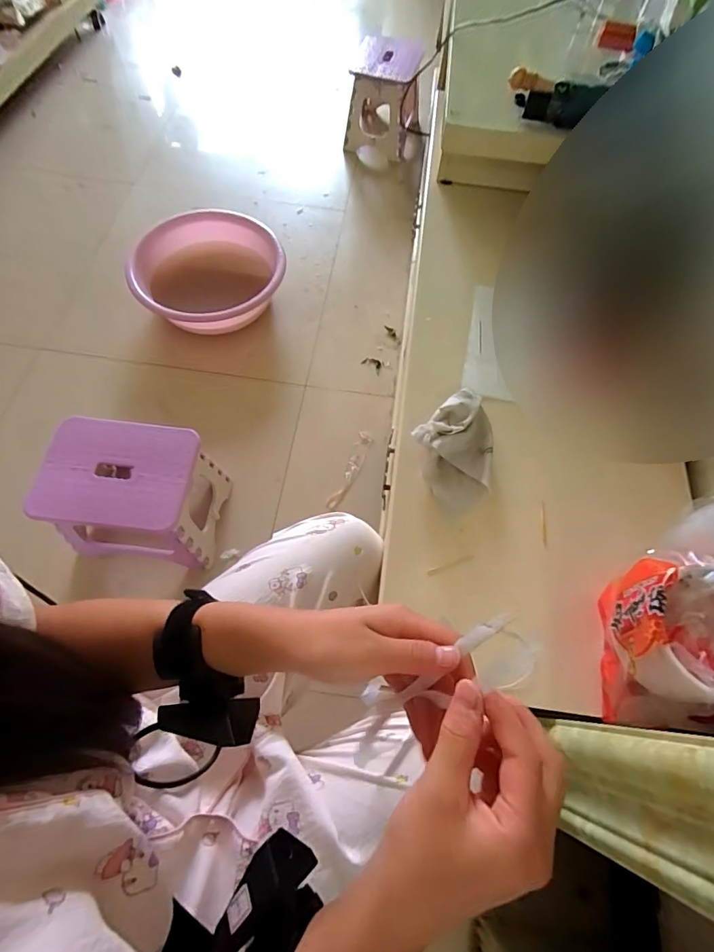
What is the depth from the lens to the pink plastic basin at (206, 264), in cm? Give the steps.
Opposite edges: (125, 272), (285, 272)
True size across the view ≈ 37.7 cm
Size in the image = 285 - 125 = 160 px
Focal length ≈ 460 px
Distance from the camera = focal length × true size / size in the image = 460 × 37.7 / 160 = 108.4 cm
